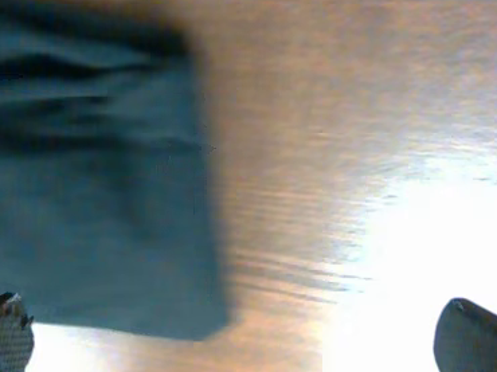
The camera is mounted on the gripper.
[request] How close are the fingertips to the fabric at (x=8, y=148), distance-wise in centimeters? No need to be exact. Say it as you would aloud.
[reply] Twenty-two centimetres
